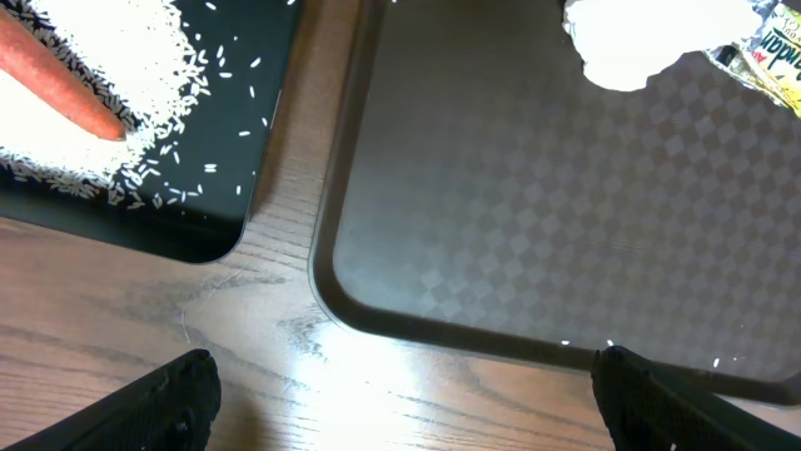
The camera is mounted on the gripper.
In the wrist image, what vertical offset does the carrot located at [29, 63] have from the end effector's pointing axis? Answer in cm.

up by 5.6

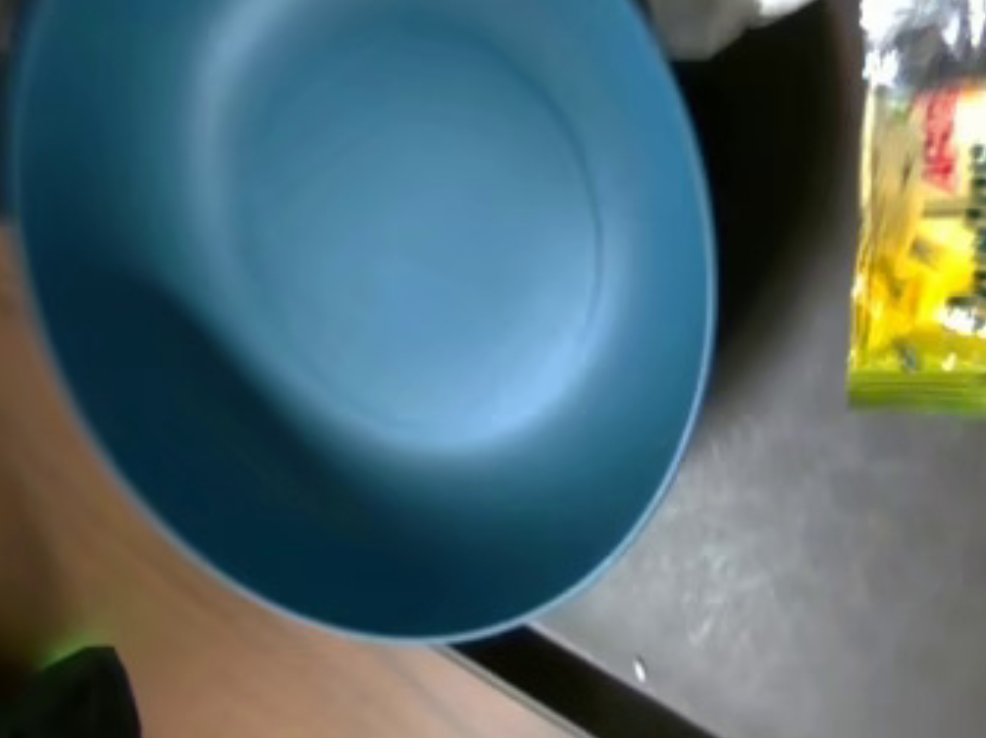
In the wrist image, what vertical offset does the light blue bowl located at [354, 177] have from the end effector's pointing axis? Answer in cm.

up by 0.8

